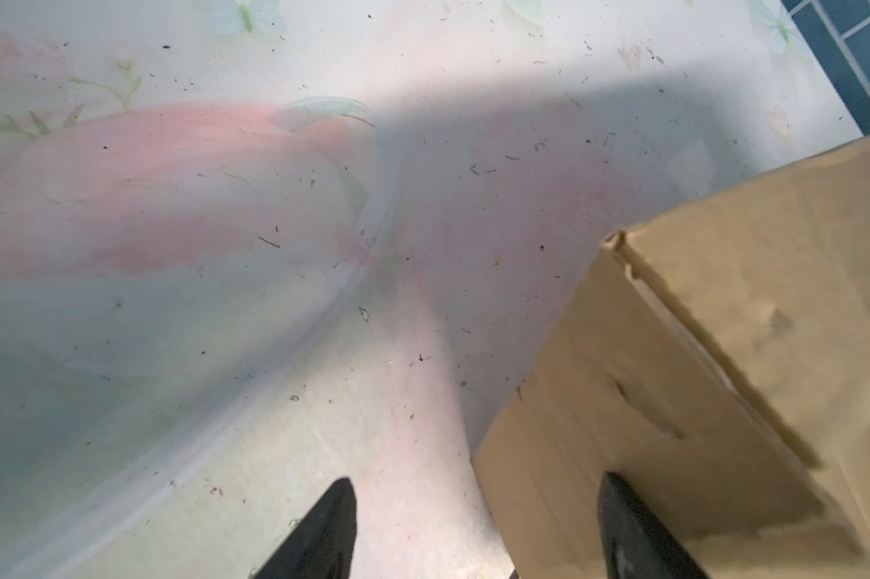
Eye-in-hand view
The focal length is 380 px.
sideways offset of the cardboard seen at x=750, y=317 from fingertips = right: 5.4 cm
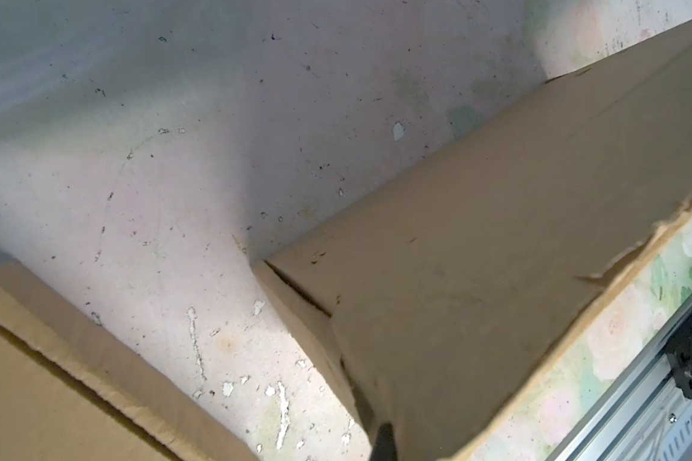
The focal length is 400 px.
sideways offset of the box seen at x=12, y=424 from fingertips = left: 15.4 cm
